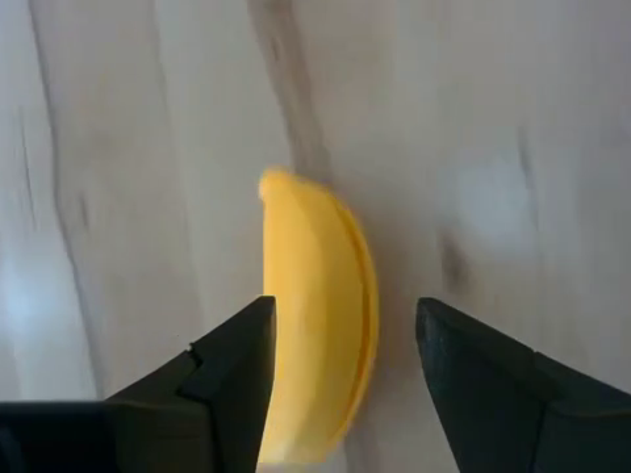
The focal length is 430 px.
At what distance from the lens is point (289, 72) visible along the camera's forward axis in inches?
6.20

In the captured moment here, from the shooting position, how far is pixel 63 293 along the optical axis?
173 millimetres

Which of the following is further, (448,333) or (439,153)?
(439,153)

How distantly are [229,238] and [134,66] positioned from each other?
0.266 ft

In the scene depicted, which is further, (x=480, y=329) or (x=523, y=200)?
(x=523, y=200)

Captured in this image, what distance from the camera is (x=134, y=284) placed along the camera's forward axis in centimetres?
16.7

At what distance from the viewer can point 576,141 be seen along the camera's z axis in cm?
13.8

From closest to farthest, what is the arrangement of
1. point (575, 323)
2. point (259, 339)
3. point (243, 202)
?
point (259, 339) < point (575, 323) < point (243, 202)

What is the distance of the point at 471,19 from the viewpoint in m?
0.146

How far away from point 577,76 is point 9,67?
224 mm

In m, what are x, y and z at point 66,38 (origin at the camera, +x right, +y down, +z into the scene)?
(-0.105, -0.084, 0.177)

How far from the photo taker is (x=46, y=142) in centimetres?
17.7

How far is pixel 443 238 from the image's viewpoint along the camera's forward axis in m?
0.145

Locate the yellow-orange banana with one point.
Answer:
[318, 315]

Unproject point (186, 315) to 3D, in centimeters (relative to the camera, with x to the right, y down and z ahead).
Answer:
(-5.0, 3.1, 16.2)

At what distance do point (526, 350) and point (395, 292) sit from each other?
7.2cm

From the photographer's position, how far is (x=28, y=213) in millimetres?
177
